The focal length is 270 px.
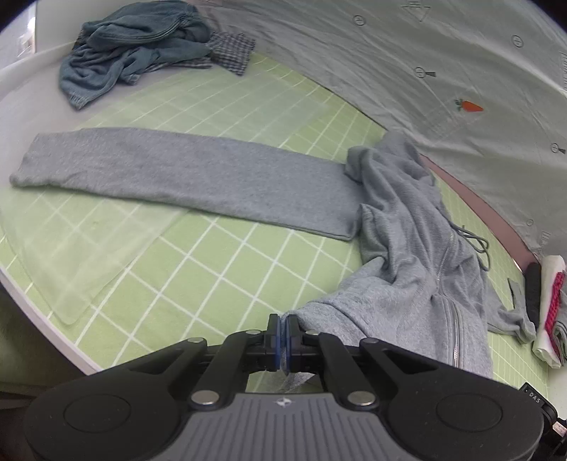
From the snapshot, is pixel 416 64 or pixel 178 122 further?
pixel 416 64

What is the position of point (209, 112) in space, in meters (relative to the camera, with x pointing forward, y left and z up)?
(0.345, 0.111, 0.219)

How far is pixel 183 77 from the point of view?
0.36m

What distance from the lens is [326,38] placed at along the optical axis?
0.47m

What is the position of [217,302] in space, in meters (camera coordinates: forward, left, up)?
(0.233, 0.060, -0.041)

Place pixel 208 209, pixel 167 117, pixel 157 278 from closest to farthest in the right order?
1. pixel 157 278
2. pixel 208 209
3. pixel 167 117

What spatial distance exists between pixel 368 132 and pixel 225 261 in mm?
452

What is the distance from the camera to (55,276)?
0.573 ft

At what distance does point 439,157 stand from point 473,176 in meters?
0.12

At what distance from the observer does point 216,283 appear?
24.1 cm

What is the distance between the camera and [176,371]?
0.226 feet

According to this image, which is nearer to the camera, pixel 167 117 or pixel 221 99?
pixel 167 117

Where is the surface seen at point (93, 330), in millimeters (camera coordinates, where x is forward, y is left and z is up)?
(175, 160, -61)

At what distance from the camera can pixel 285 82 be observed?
0.48m

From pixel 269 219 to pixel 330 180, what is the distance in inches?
5.29

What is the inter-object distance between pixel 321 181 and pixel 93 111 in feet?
1.17

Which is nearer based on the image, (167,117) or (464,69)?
(167,117)

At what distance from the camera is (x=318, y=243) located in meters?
0.31

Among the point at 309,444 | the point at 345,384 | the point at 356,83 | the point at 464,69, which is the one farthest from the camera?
the point at 356,83

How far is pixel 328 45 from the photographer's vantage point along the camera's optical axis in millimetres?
480

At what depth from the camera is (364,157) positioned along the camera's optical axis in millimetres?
373

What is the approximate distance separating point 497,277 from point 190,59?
857 mm

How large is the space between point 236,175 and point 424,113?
0.51 meters
